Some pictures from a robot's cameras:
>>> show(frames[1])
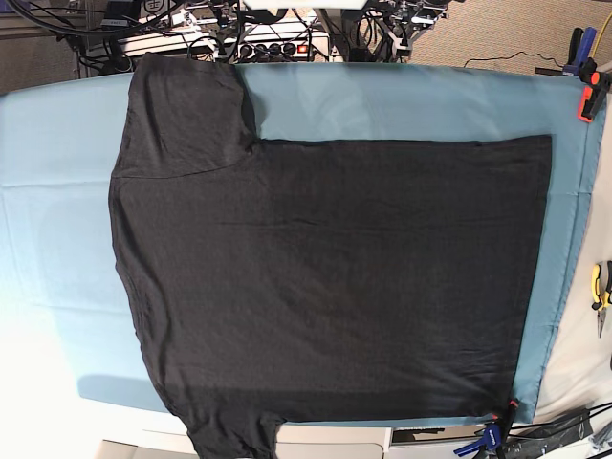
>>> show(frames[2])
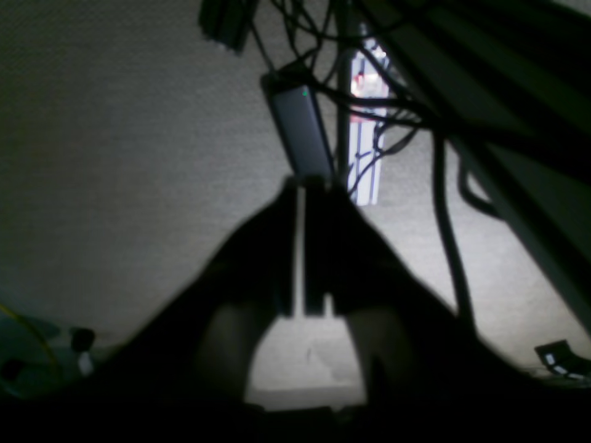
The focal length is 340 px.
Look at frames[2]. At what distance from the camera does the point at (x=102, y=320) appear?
about 105.9 cm
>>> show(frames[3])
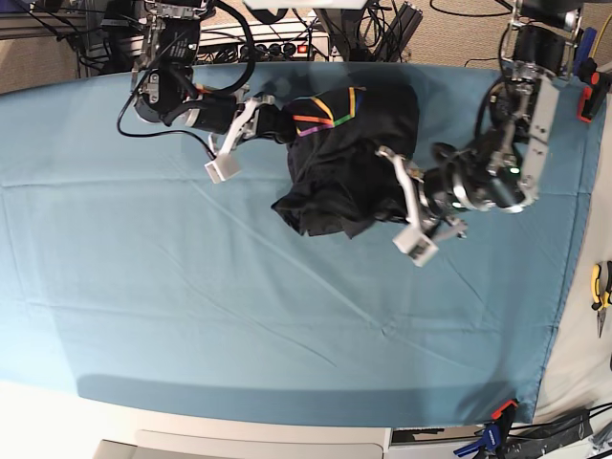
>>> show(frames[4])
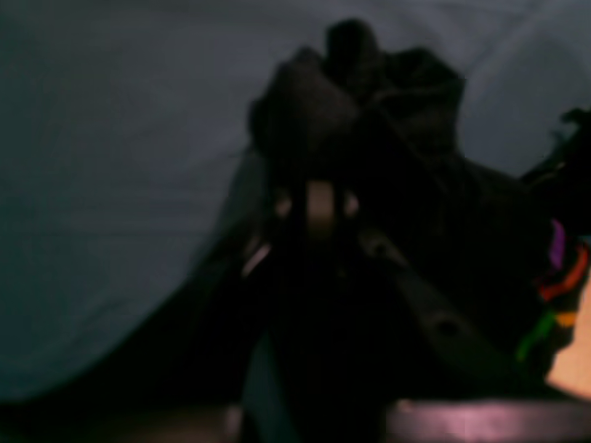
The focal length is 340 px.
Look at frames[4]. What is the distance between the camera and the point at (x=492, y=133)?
about 22.3 cm
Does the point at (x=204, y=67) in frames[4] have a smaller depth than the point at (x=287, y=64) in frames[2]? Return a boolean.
true
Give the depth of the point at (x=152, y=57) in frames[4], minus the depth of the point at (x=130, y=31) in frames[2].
-36.8 cm
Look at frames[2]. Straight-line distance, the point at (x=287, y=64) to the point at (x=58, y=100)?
about 42.2 cm
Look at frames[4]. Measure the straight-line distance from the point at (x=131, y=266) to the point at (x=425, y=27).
about 23.8 cm
